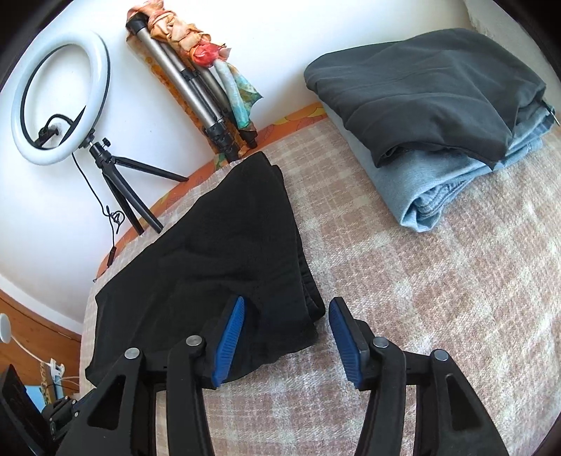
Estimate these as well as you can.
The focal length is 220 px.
When you look at this photo, can you tell me which of the two, the point at (x=284, y=383) or the point at (x=150, y=318), is positioned farther away from the camera that took it? Answer in JSON.
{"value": "point at (x=150, y=318)"}
Is the point at (x=360, y=317) further back in the scene than the point at (x=375, y=240)? Answer in JSON.
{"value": false}
How far apart, point to point, are the point at (x=284, y=383) and the point at (x=360, y=317)? I need it in inches. Answer in JSON.
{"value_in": 2.7}
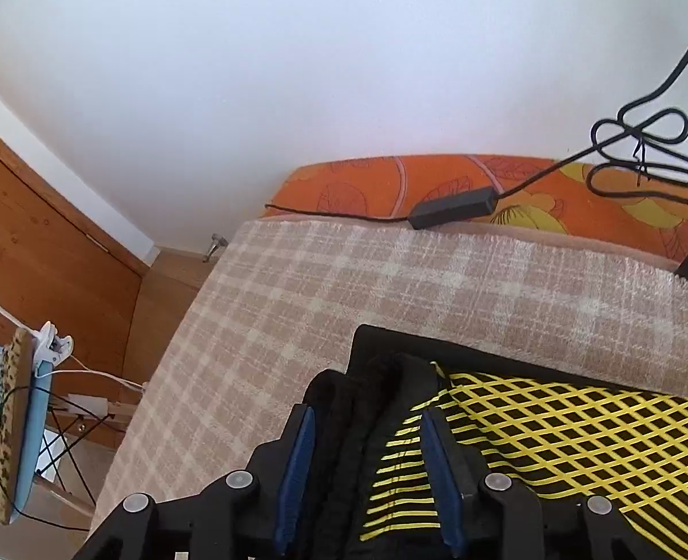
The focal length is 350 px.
When you look at this photo, can you tell me which of the two, the point at (x=583, y=452) or the point at (x=191, y=42), is positioned farther away from the camera that took it? Answer in JSON.
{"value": "point at (x=191, y=42)"}
Is the point at (x=104, y=297) further back in the scene than the point at (x=615, y=346)? Answer in JSON.
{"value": true}
How far apart, point to point, are the point at (x=191, y=42) and the point at (x=583, y=452)? I need it in inches. Answer in JSON.
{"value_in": 18.7}
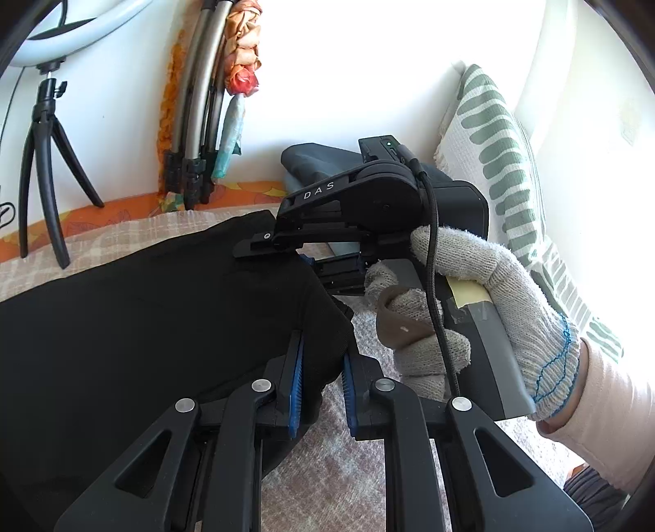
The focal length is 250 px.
When you look at this photo, can you tell me which of the two, the point at (x=446, y=296) or the point at (x=192, y=313), is positioned farther away from the camera that took it? Answer in JSON.
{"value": "point at (x=192, y=313)"}
Is the point at (x=417, y=148) further back in the scene than the point at (x=165, y=321)? Answer in JSON.
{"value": true}
How far apart, point to point, are the point at (x=165, y=321) and the point at (x=260, y=192)? I need it in inches. Answer in JSON.
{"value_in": 10.9}
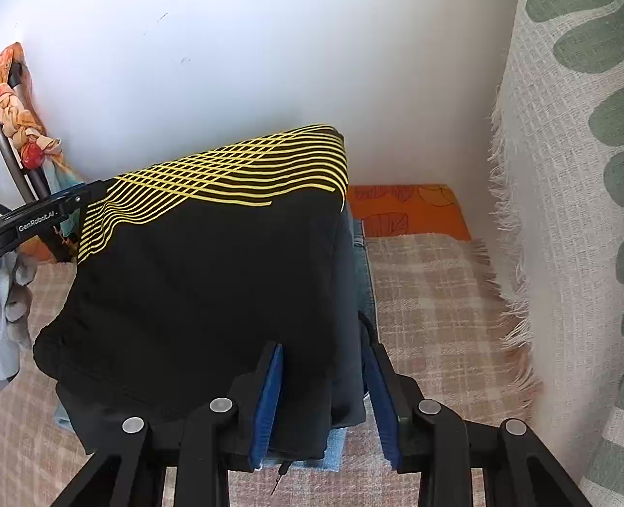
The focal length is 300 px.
When you look at this photo, can you tell me which of the two, the point at (x=477, y=76) or the point at (x=516, y=384), is positioned farther away from the camera that took it? Answer in JSON.
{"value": "point at (x=477, y=76)"}
Is the point at (x=556, y=227) further back in the scene than the point at (x=260, y=129)? Answer in JSON.
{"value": false}
How far apart, point to point, are the point at (x=258, y=273) and the point at (x=235, y=288)? I need it in inches. Answer in JSON.
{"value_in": 0.6}
